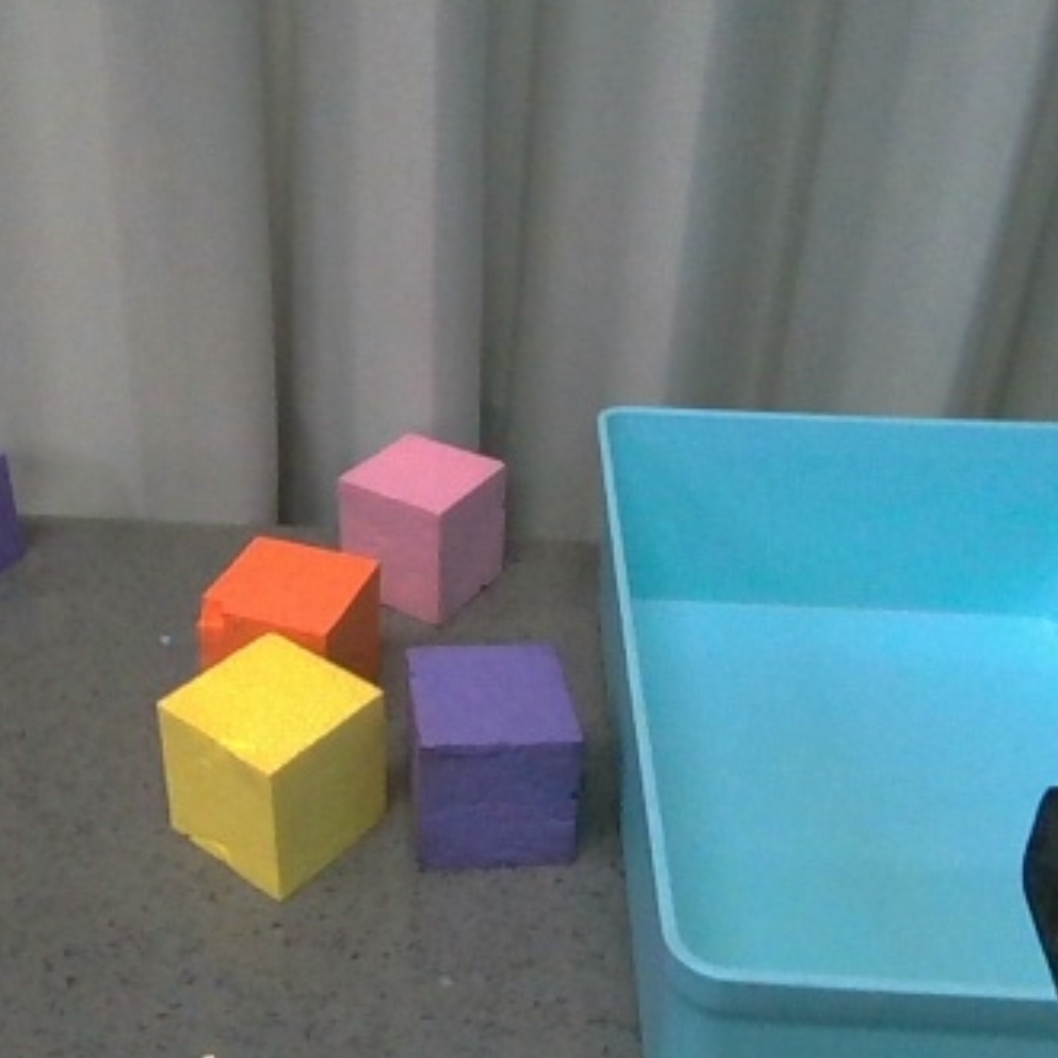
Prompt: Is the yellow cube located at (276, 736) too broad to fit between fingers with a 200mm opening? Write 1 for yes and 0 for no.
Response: 0

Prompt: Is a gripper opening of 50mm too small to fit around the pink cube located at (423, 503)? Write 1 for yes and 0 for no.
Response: 1

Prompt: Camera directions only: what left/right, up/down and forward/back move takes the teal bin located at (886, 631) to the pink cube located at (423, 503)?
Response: left 224mm, up 61mm and back 15mm

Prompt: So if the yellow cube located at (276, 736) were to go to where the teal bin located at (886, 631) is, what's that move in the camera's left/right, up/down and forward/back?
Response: right 282mm, up 24mm and forward 167mm

